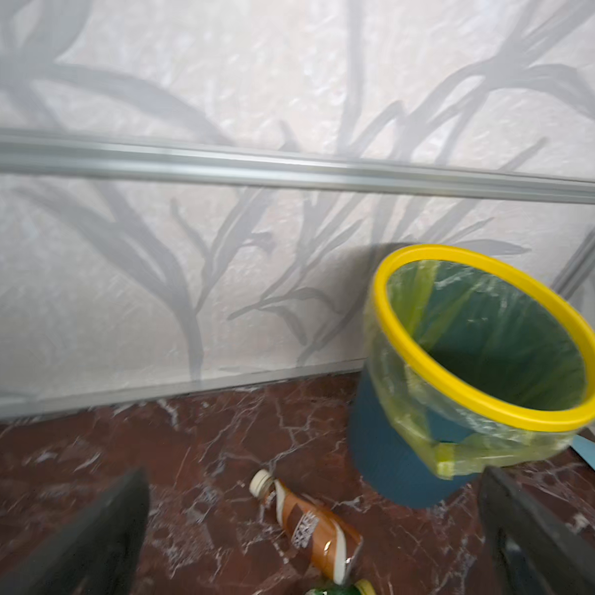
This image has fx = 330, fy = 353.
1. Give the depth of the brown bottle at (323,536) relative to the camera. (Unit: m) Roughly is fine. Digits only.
0.42
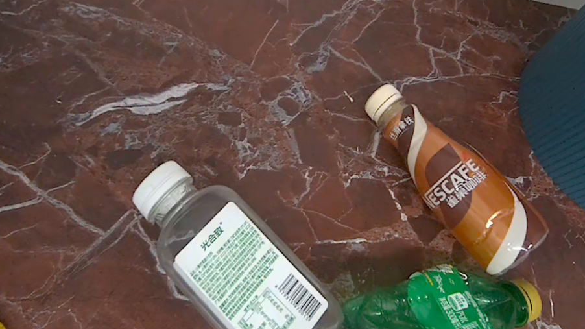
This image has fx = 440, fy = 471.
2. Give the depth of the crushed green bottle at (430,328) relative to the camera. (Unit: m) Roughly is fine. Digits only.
0.30
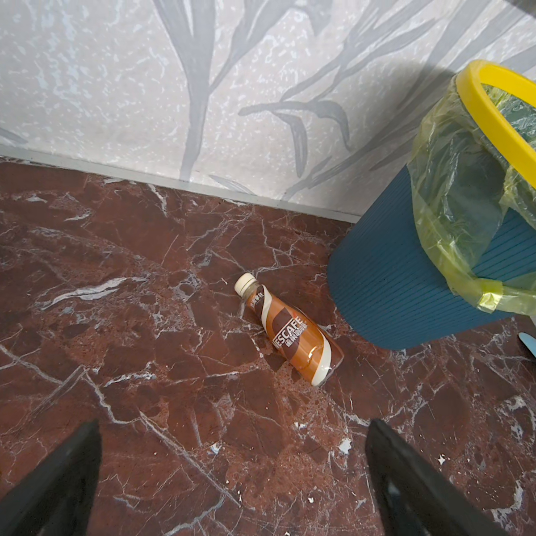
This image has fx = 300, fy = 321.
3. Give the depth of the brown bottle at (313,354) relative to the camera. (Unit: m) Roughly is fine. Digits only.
0.37
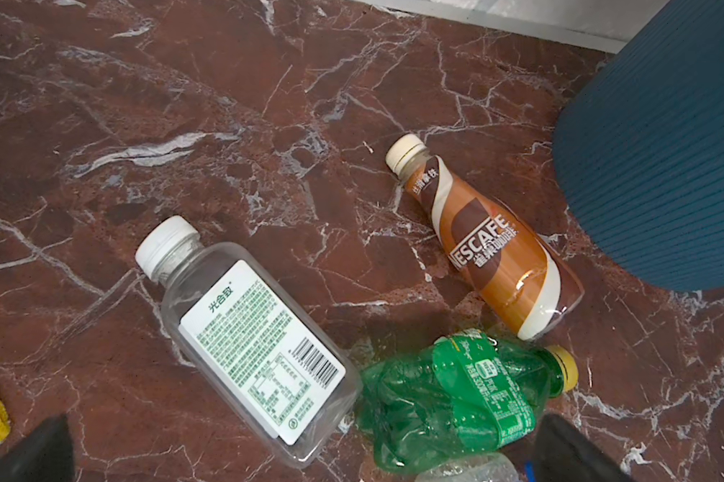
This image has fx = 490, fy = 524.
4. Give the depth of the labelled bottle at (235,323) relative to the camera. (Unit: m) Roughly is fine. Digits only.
0.30
